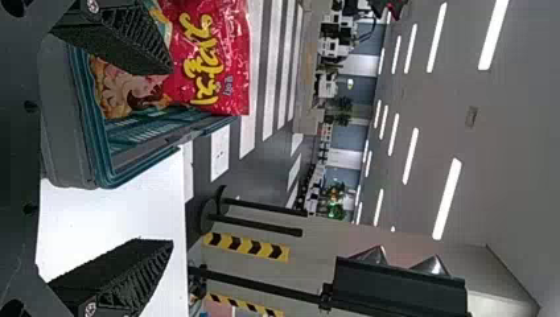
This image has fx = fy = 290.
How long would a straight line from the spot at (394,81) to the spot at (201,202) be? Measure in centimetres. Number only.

883.4

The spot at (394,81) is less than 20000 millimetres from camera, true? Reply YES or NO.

YES.

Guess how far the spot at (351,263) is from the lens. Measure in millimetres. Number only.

1684

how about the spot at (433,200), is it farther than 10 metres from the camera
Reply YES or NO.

NO.

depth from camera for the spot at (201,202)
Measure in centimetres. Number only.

249.6

